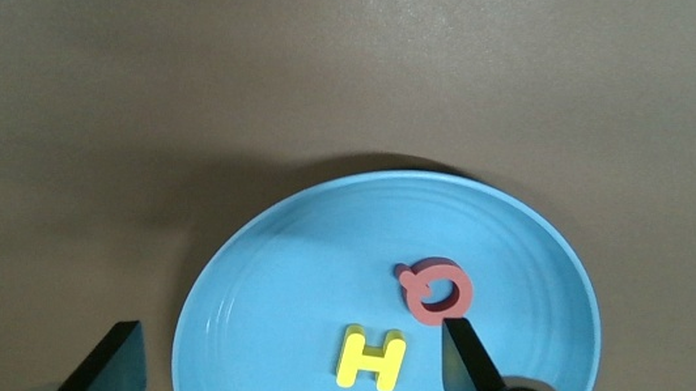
By how much should the gripper move forward to bring its tips level with the blue plate seen at (305, 271)? Answer: 7.2 centimeters
Gripper aimed at the blue plate seen at (305, 271), within 2 centimeters? Answer: yes
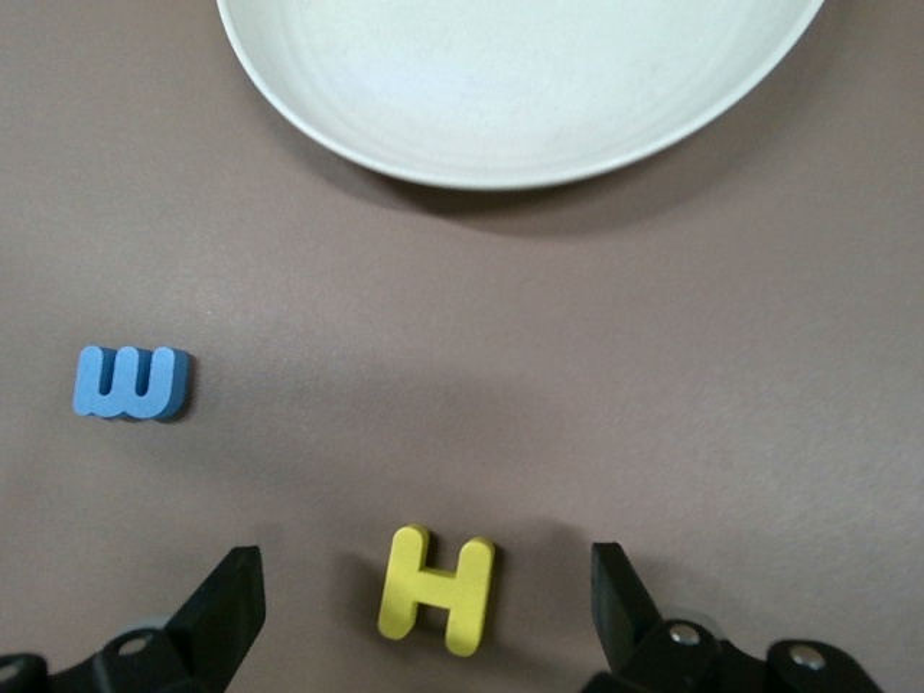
By how much should the gripper move forward to bring its tips level with the cream-white plate seen at (480, 94)? Answer: 4.3 centimeters
